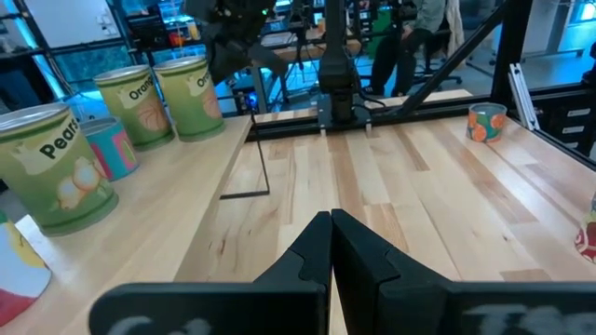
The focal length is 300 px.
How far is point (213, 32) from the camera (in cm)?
40.2
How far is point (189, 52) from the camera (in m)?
3.736
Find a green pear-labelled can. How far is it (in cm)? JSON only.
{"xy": [52, 172], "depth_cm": 23.8}
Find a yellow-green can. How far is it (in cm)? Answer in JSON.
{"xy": [182, 73], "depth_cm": 35.9}
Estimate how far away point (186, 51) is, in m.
3.737
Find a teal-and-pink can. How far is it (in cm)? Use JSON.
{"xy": [104, 131], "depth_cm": 32.2}
